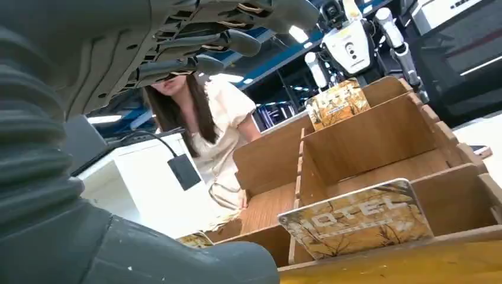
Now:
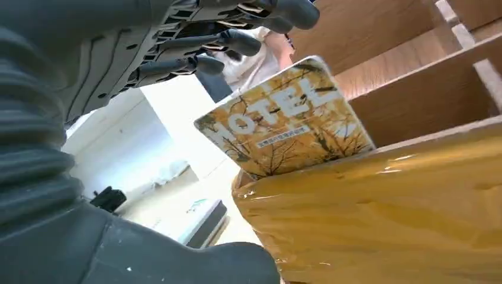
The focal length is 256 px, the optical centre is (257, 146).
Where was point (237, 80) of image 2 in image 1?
[211, 160]
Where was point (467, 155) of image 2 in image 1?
out of view
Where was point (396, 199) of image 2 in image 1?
out of view
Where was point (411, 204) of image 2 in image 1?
out of view
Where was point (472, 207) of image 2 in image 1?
out of view
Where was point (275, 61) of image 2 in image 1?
hidden
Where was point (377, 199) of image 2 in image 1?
out of view
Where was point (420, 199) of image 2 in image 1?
out of view
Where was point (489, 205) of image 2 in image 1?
out of view
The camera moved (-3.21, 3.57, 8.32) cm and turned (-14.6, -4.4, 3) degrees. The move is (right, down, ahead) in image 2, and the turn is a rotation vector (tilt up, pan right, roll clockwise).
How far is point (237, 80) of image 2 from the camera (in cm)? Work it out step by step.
Match in image 1: (211, 160)
Lens distortion: small
Corrected for the turn = (211, 160) rotated by (14.6, 4.4, -3) degrees = (230, 96)
Parallax in y = 96 − 80 = 16 px
Pixels from centre = 96 − 146 = -50 px
Depth = (focal length × move down − pixels from centre × move ahead) ÷ parallax = (256 × 3.57 − (-50) × 8.32) ÷ 16 = (913.92 − (-416)) ÷ 16 = 1329.92 ÷ 16 = 83.1 cm
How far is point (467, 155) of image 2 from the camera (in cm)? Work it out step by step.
Match in image 1: out of view, so can't triangulate
Estimated depth ≈ 6.8 cm
